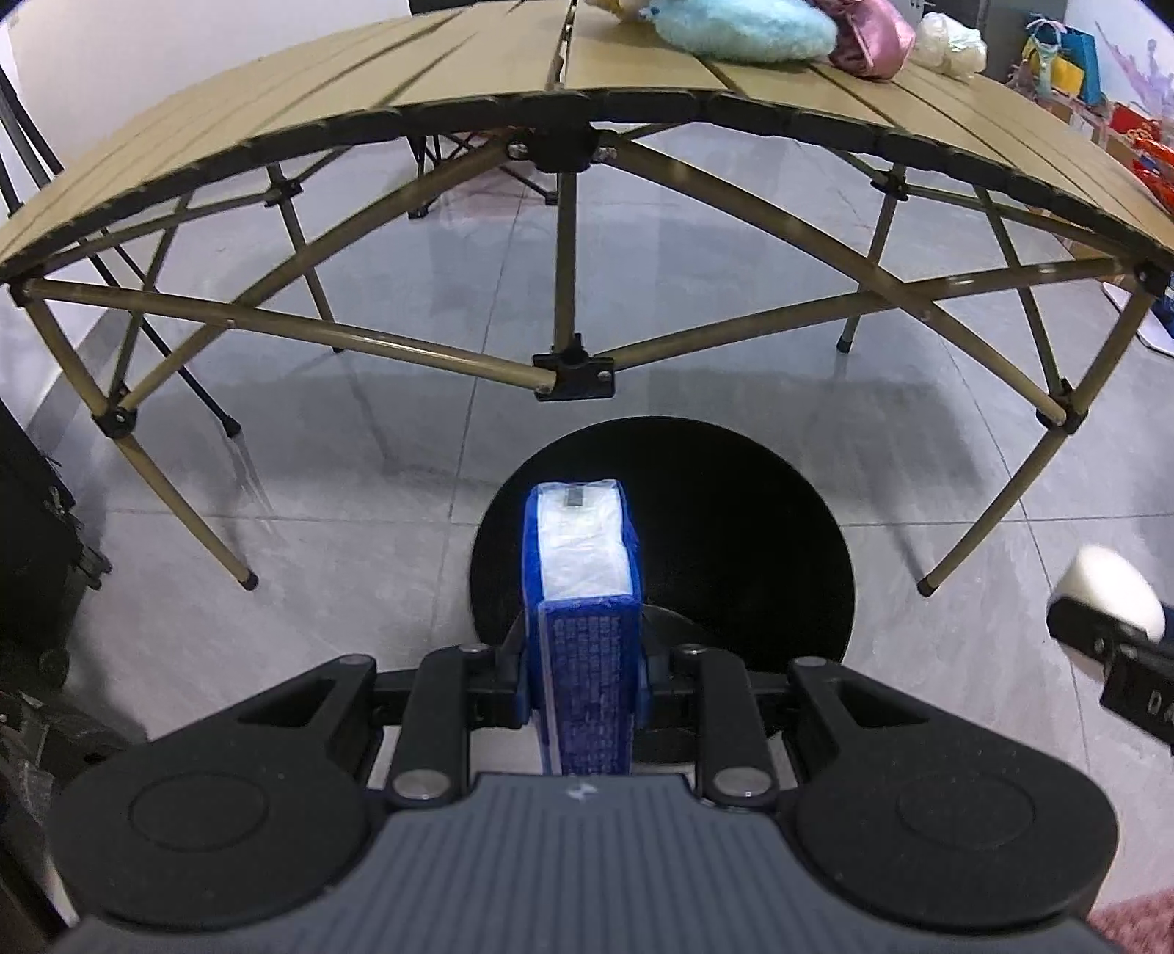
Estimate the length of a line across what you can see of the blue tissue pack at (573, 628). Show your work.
Real span ≈ 2.3 cm
Opposite edges: (526, 630), (640, 626)
Span in pixels = √((640 - 526)² + (630 - 626)²) = 114 px
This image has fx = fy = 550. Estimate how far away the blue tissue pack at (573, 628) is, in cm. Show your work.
Depth = focal length × real span / span in pixels = 550 × 2.3 / 114 = 11.1 cm
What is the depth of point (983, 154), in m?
0.14
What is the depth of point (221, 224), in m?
1.20
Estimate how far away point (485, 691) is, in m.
0.10
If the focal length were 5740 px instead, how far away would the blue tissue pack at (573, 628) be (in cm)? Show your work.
Depth = focal length × real span / span in pixels = 5740 × 2.3 / 114 = 115.8 cm
